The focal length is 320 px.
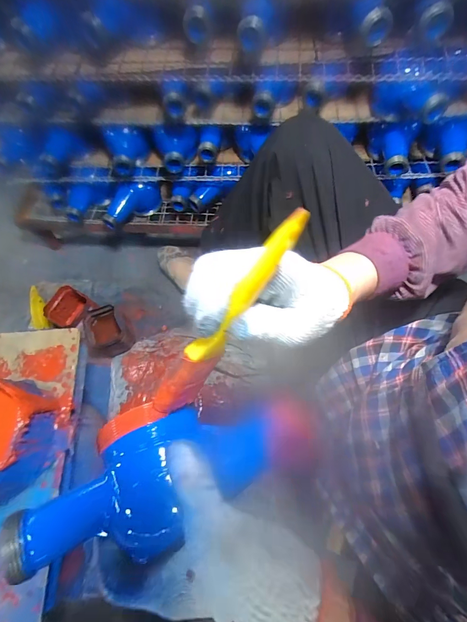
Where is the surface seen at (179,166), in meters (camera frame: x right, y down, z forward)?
(-0.104, -0.279, 0.611)

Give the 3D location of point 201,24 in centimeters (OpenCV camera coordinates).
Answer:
(-4.5, -40.4, 44.6)

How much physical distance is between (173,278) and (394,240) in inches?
21.37

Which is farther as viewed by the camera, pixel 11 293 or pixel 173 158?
pixel 11 293

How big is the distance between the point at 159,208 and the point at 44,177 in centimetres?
24.2

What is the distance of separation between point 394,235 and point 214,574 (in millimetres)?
301

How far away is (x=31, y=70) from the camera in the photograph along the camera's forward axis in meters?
0.501

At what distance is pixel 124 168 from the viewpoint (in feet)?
2.047

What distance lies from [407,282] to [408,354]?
9.0 cm

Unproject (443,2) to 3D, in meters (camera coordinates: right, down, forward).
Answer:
(0.251, -0.369, 0.379)

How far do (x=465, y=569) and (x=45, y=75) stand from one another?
79.3cm

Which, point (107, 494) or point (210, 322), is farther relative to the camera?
point (107, 494)

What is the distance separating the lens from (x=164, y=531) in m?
0.210

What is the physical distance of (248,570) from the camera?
184 mm

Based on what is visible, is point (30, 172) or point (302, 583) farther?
point (30, 172)

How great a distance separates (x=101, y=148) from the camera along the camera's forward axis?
66.6cm

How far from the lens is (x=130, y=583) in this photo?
0.209 m

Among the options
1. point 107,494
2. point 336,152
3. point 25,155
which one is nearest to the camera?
point 107,494

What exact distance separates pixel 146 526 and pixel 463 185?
394 millimetres

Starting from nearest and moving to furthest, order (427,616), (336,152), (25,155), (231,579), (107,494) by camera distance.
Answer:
(231,579) < (107,494) < (427,616) < (336,152) < (25,155)

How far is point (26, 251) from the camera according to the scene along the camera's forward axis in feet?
2.785

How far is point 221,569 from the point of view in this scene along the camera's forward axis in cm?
18.6

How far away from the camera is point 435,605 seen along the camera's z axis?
10.76 inches
